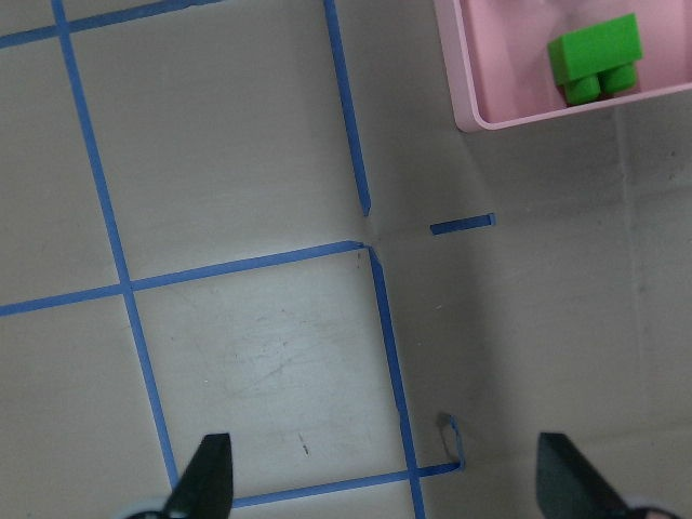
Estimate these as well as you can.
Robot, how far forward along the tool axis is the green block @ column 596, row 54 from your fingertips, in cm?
Approx. 28.2cm.
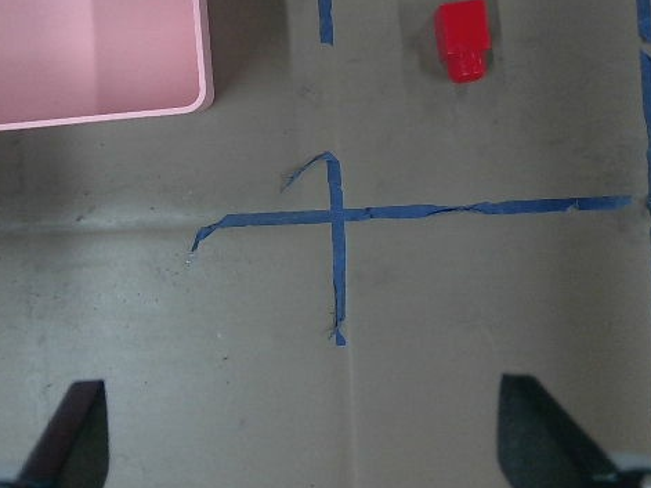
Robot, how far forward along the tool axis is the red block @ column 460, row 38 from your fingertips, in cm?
Approx. 31.5cm.
